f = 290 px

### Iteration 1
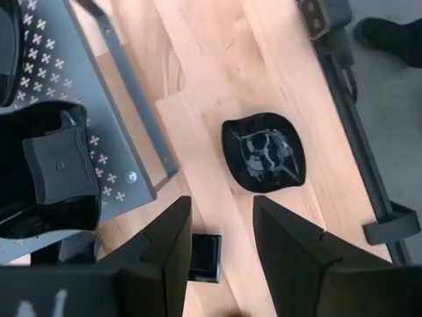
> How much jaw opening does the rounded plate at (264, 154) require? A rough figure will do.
around 9 centimetres

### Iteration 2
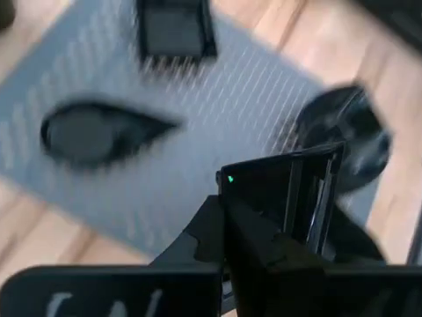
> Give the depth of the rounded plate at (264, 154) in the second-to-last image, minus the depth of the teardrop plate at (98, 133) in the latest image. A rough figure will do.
13 centimetres
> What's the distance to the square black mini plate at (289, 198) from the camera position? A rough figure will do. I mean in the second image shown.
around 12 centimetres
